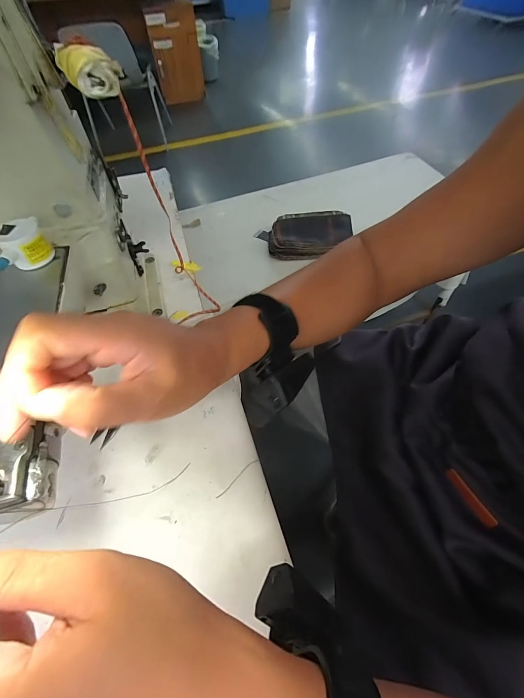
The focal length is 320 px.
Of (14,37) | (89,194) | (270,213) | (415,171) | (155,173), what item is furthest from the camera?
(415,171)

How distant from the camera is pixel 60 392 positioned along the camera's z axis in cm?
16.3

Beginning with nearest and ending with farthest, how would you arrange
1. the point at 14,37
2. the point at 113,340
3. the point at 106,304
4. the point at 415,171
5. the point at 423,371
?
the point at 113,340 → the point at 14,37 → the point at 106,304 → the point at 423,371 → the point at 415,171

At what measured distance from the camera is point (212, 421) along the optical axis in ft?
1.128

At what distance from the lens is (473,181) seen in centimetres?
25.2

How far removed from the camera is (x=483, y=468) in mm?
364

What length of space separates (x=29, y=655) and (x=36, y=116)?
1.159ft

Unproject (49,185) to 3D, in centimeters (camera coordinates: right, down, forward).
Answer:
(-19.9, -15.4, 29.6)

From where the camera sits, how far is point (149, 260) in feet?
1.705

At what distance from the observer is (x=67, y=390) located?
16.4cm

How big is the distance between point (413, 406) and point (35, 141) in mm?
505

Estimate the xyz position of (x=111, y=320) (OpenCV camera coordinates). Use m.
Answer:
(-0.084, -0.016, 0.176)

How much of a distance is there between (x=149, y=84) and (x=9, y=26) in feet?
8.427

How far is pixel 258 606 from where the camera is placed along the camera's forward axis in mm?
210

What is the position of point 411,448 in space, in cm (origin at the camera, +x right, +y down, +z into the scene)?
(19.8, 13.1, 41.6)

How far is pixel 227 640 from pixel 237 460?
17.7 cm

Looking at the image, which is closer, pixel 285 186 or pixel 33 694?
pixel 33 694

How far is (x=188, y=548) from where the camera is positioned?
0.920ft

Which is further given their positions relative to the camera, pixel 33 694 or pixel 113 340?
pixel 113 340

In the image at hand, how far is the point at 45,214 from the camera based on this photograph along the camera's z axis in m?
0.312

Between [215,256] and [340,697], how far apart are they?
83.5 cm

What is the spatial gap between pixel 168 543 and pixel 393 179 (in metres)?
1.277
